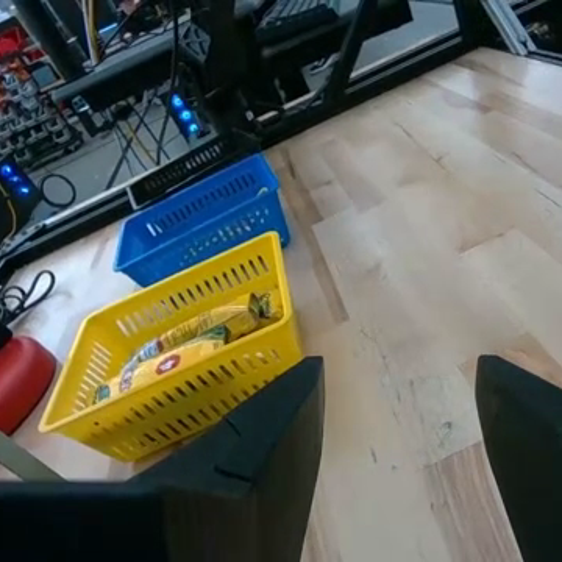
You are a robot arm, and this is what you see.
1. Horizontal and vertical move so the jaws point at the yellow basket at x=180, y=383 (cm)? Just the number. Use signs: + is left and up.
(10.8, -9.0)
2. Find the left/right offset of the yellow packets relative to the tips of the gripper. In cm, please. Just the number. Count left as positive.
11.5
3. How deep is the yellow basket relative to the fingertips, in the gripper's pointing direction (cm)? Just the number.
14.6
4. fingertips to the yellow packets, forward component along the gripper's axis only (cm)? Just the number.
19.0
